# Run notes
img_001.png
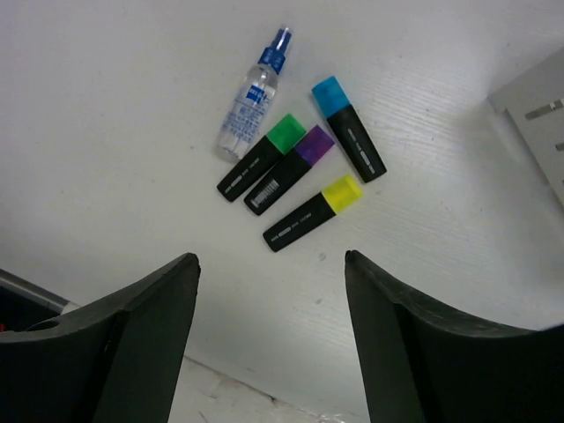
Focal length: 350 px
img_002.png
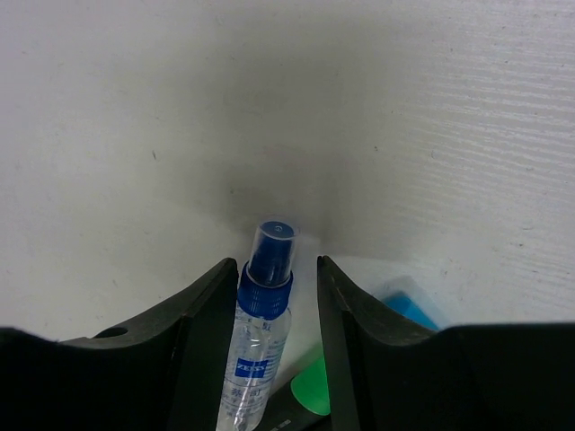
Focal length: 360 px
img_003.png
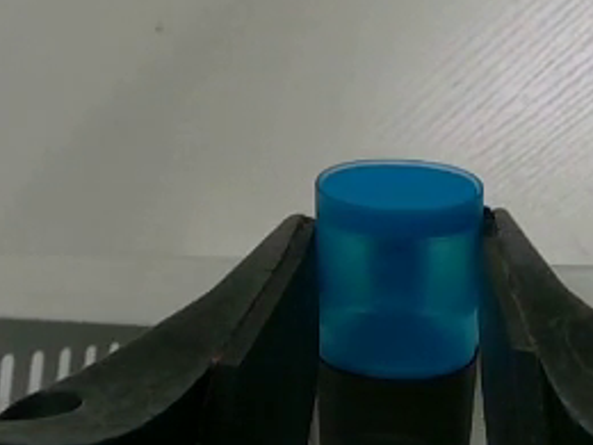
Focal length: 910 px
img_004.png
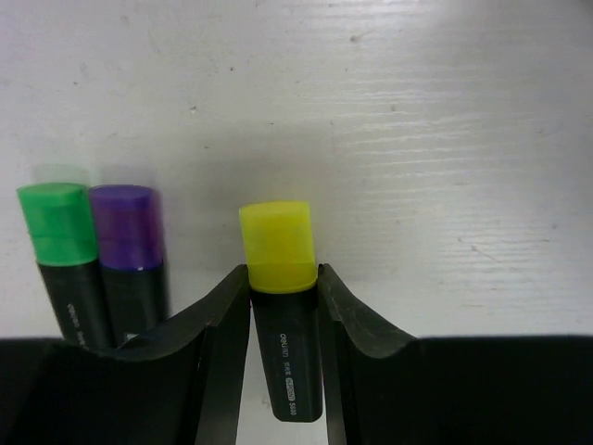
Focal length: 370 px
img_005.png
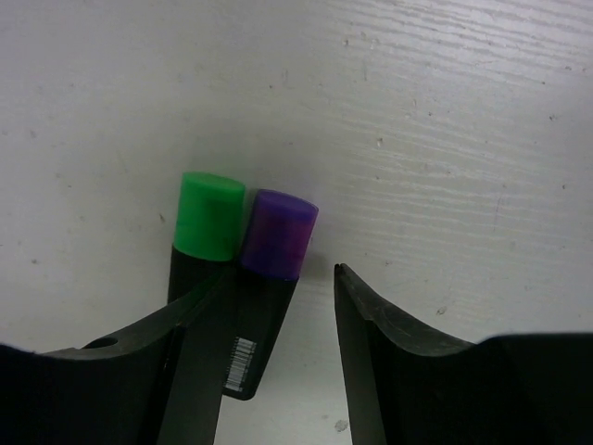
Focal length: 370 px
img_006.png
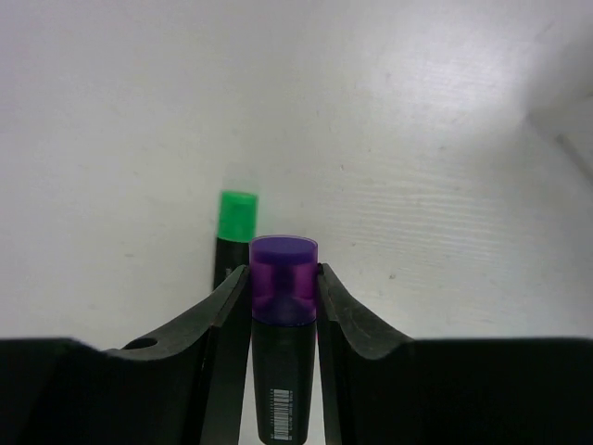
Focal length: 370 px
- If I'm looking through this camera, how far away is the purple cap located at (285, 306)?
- 13.7 cm
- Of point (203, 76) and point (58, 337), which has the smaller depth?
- Point (203, 76)
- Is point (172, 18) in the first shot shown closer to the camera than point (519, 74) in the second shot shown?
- No
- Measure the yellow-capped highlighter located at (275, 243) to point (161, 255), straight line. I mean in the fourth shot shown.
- 5.5 cm
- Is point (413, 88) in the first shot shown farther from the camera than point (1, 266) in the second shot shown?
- Yes
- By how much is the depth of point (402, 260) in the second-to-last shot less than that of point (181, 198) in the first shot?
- 21.0 cm
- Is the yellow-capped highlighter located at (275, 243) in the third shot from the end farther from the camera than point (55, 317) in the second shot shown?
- No
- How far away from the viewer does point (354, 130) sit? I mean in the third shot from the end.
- 13.5 cm
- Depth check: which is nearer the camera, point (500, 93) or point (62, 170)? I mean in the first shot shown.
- Point (500, 93)
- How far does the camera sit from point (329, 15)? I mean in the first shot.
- 33.3 cm
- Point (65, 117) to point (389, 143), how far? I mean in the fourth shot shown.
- 12.6 cm
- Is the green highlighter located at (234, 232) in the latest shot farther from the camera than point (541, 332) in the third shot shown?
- Yes
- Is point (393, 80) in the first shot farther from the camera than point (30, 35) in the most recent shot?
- Yes
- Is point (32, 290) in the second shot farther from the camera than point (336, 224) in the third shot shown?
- Yes
